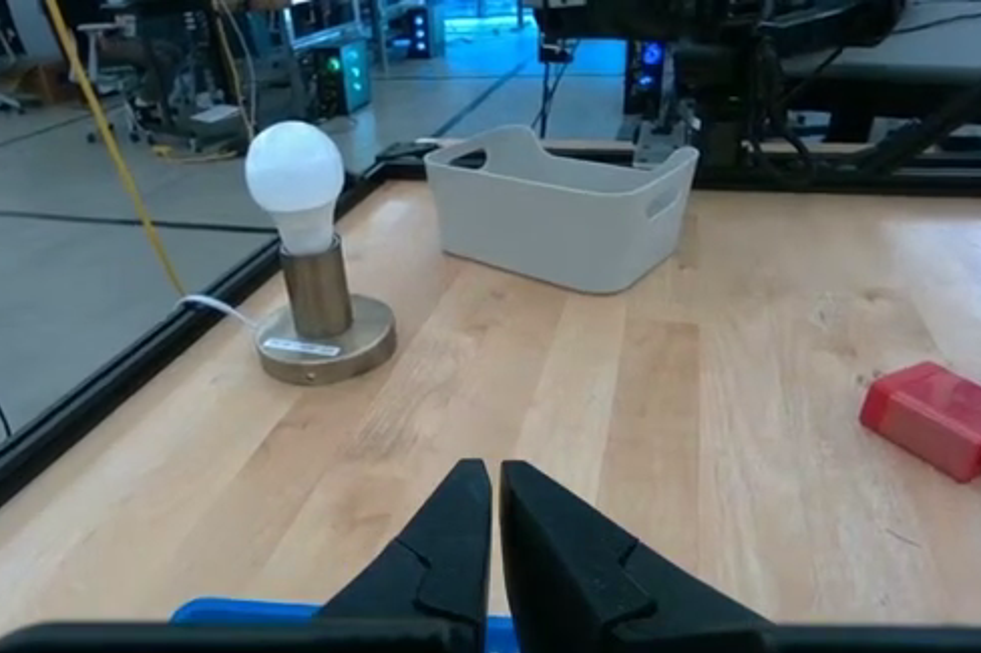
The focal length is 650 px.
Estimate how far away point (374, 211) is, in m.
0.700
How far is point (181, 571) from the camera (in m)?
0.311
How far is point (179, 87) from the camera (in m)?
3.912
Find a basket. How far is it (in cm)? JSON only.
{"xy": [565, 220], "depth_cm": 47.2}
